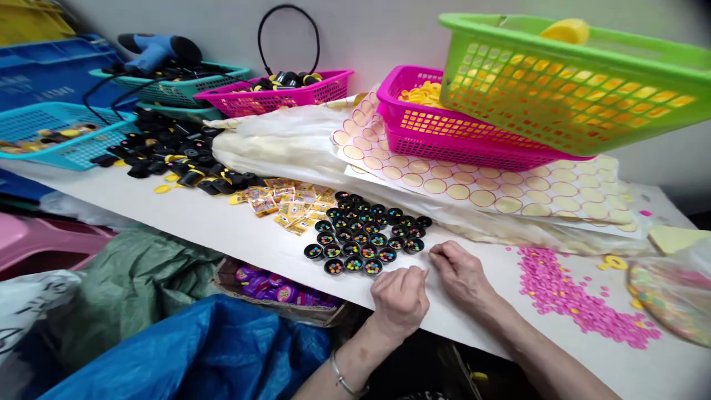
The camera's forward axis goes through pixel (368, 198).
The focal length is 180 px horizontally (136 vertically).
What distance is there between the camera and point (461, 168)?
1.165 ft

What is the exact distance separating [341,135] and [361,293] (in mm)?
360

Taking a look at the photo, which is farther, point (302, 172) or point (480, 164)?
point (302, 172)

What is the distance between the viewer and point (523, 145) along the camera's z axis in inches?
10.49

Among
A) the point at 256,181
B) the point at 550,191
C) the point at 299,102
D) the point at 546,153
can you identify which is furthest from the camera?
the point at 256,181

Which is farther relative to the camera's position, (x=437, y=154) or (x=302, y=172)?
(x=302, y=172)

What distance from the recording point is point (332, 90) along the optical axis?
0.42 meters

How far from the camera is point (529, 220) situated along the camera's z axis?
32.4 centimetres

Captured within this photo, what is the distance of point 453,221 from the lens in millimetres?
333

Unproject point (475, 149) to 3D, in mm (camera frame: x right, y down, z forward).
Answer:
(178, -108, 294)

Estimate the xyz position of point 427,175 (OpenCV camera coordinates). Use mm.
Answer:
(114, -58, 342)

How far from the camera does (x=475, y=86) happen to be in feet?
0.61

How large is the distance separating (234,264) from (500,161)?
2.170ft

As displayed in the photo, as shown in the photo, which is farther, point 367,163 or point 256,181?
point 256,181

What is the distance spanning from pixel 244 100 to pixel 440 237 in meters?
0.58

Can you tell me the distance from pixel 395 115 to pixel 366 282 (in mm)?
362

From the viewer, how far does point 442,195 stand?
328 mm

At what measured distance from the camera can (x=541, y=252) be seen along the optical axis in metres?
0.34

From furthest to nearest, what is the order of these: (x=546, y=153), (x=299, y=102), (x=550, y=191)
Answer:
(x=299, y=102)
(x=550, y=191)
(x=546, y=153)

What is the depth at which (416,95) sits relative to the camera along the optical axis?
0.37 meters

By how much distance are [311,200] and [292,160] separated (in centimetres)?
12.6

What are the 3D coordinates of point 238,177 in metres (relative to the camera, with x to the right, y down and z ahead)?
(-0.304, -0.064, 0.414)

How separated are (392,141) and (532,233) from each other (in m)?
0.35
